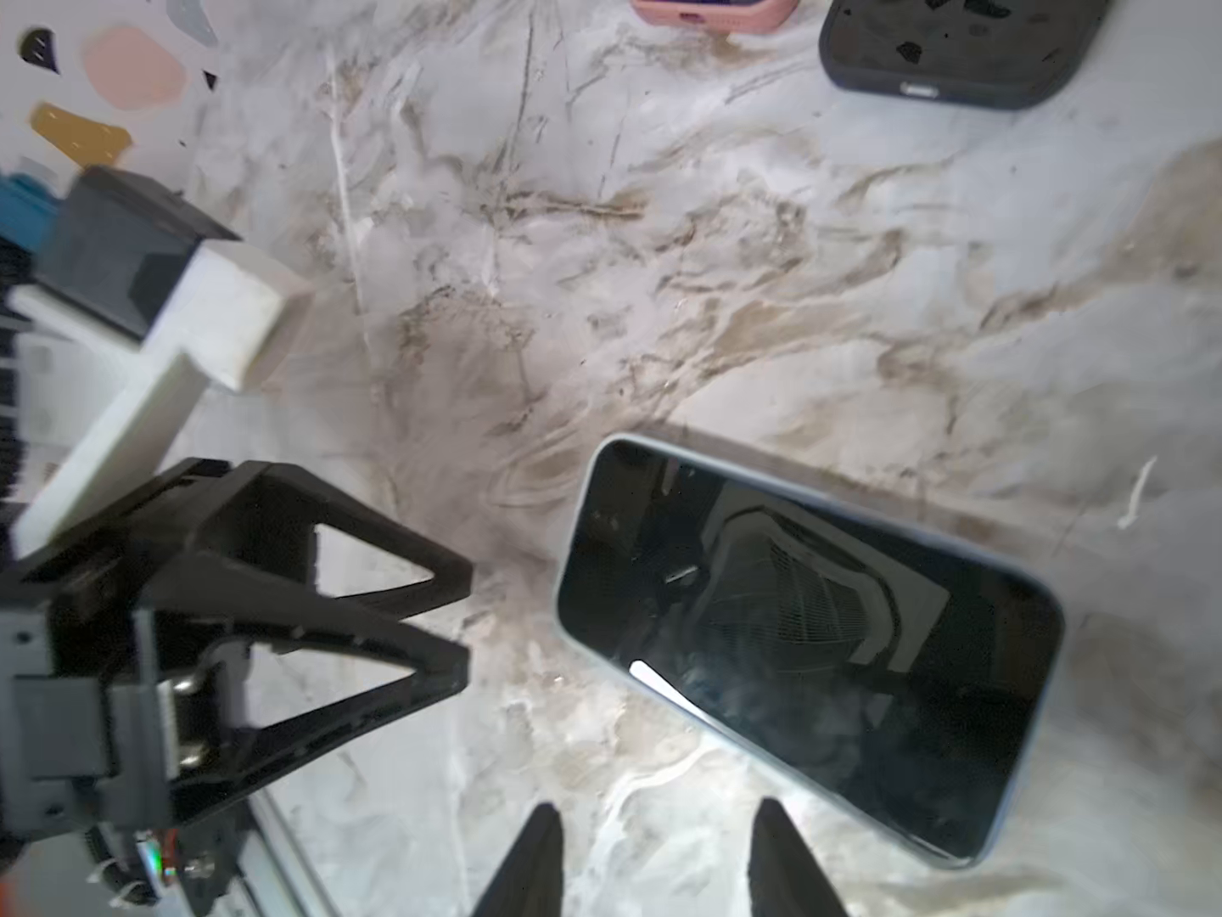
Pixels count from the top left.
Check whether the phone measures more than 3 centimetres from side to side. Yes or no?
Yes.
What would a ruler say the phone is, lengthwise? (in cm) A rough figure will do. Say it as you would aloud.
Fifteen centimetres.
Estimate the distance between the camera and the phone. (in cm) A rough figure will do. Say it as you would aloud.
Sixteen centimetres.
